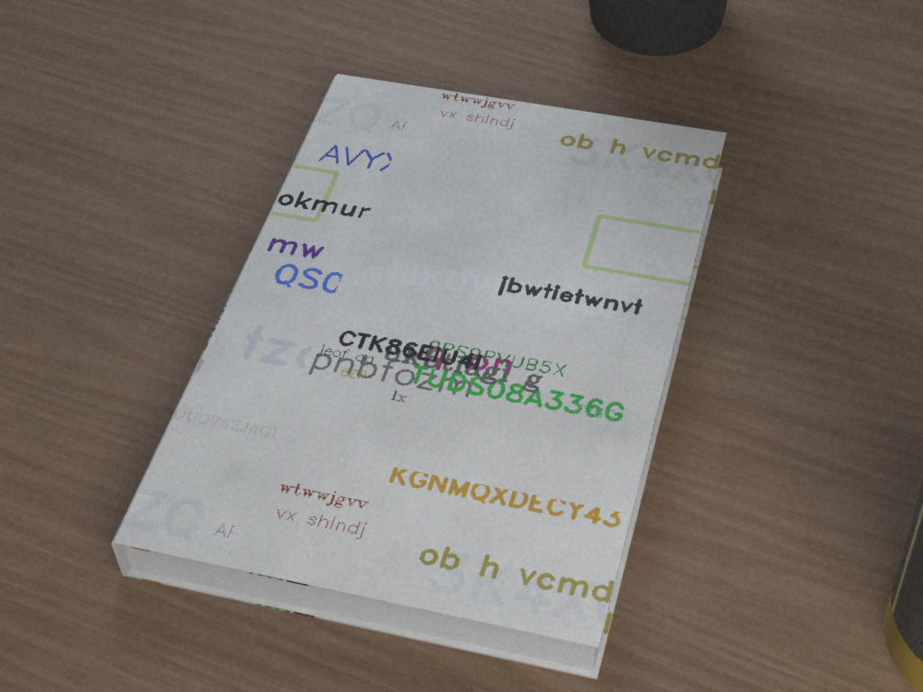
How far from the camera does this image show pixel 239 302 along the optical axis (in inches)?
22.46

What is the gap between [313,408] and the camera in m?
0.540

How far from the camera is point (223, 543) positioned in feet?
1.665

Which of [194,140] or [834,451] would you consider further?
[194,140]

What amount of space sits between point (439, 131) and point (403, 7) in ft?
0.326

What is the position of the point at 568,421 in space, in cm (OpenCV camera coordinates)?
(3.4, 2.4, 53.2)

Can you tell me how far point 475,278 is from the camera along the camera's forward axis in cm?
57.3

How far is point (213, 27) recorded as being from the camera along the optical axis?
2.279 ft

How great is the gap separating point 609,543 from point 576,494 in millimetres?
20

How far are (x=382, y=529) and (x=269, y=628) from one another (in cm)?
4.6

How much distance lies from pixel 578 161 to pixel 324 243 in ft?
0.319

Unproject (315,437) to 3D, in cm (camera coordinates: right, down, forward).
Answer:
(-4.6, 2.9, 53.2)

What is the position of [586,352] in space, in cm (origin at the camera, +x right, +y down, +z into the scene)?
(4.1, 0.2, 55.0)

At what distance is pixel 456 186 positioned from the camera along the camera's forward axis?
602mm

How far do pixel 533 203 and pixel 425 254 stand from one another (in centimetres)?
4.4

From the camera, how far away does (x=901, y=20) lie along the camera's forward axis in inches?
26.79

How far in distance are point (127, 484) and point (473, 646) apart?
128 mm

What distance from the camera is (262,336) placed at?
560 millimetres

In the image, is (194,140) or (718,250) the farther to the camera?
(194,140)

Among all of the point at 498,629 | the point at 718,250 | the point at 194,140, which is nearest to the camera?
the point at 498,629

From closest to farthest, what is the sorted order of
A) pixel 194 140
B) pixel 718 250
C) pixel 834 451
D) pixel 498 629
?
pixel 498 629 < pixel 834 451 < pixel 718 250 < pixel 194 140

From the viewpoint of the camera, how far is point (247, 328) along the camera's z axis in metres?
0.563
